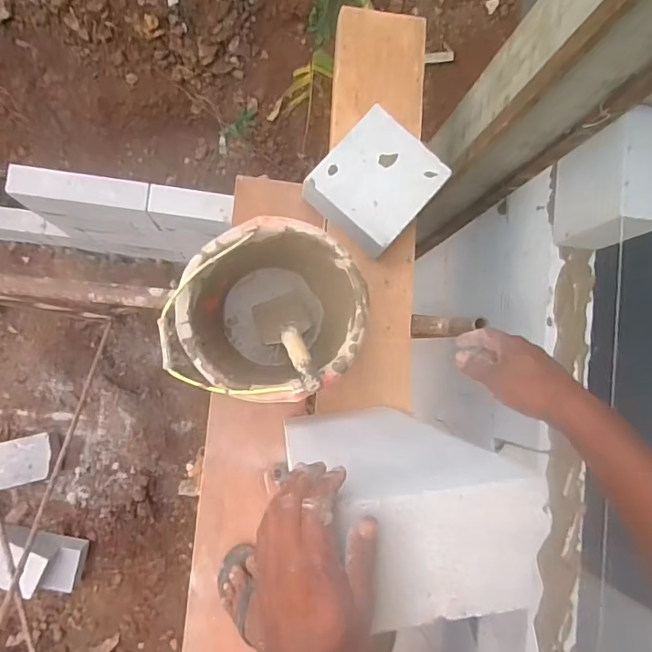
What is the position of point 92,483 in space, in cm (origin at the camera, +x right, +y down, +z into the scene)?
(-118.5, 80.0, 259.5)

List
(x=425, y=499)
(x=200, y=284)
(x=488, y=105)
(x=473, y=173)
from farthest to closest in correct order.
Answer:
(x=473, y=173) → (x=488, y=105) → (x=200, y=284) → (x=425, y=499)

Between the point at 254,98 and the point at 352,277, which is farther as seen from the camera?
the point at 254,98

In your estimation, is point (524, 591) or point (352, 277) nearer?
point (524, 591)

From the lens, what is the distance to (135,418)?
2.603m

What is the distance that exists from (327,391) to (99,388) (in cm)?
199.6

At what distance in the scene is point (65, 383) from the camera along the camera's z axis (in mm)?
2650

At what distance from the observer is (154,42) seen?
2.488m

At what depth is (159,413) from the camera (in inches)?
103.63

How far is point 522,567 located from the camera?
15.65 inches

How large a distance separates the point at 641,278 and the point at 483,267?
1.862 feet

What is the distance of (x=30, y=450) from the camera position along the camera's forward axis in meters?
2.471

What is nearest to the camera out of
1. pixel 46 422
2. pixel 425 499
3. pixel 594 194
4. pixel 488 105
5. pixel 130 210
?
pixel 425 499

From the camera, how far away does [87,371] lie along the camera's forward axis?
2.702 metres

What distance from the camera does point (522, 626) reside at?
1021 mm

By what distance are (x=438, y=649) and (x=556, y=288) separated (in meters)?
1.026

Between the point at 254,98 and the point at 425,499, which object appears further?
the point at 254,98

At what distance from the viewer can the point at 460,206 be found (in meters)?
1.460

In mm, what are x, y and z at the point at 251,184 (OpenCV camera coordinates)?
(-147, -281, 1009)

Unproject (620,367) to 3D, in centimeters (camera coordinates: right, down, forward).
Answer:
(94.3, 13.3, 163.8)

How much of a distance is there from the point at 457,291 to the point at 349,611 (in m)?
1.360

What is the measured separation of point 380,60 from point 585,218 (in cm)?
54.9

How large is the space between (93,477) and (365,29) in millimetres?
2407
